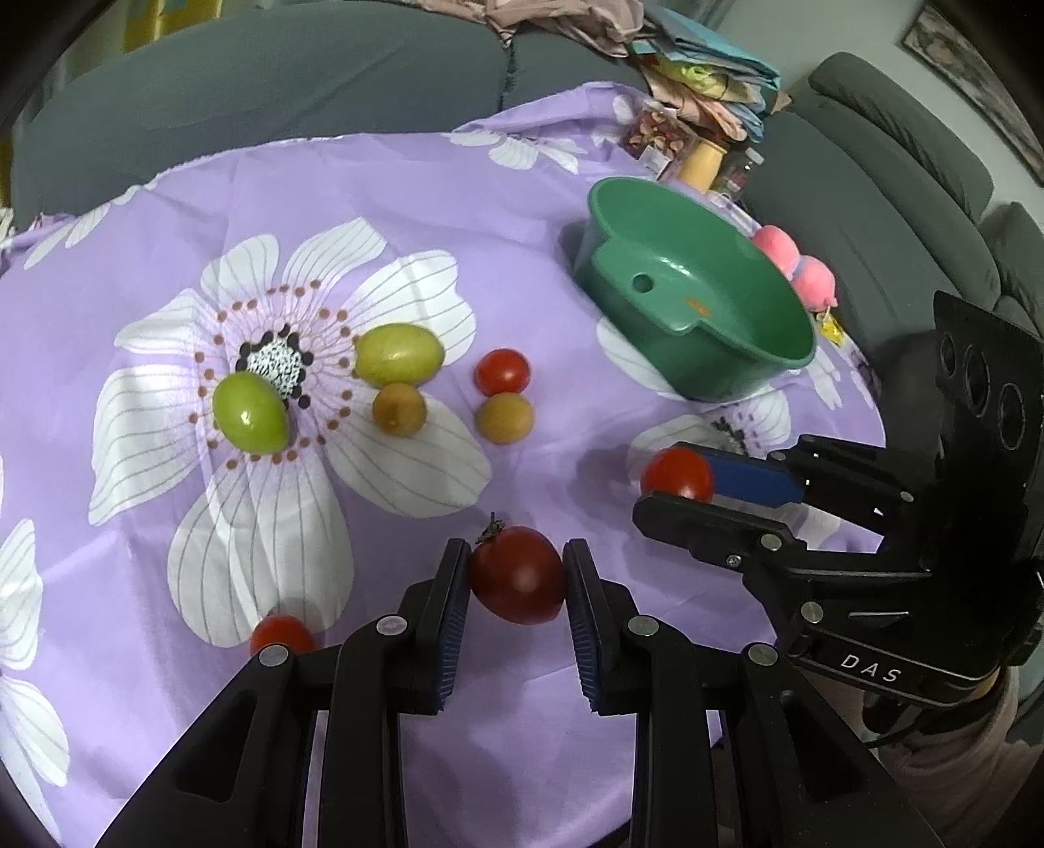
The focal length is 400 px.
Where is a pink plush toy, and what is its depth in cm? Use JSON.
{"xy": [777, 245], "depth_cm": 47.3}
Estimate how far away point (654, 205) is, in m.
0.30
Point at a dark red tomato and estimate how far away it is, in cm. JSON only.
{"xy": [502, 369], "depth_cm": 20.7}
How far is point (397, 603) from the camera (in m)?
0.15
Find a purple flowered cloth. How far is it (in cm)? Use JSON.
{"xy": [320, 546], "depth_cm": 15.7}
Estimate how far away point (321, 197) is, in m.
0.25
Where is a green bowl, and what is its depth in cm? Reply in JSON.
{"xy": [690, 269], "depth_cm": 33.7}
